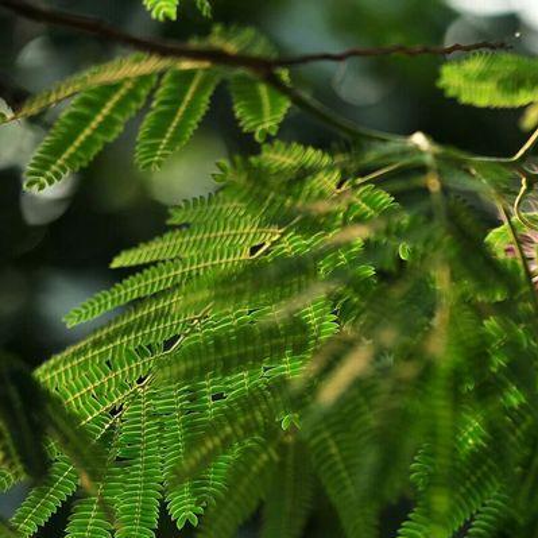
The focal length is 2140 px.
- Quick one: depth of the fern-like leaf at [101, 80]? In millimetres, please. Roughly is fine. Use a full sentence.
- As far as I can tell, the fern-like leaf at [101, 80] is 585 millimeters from the camera.
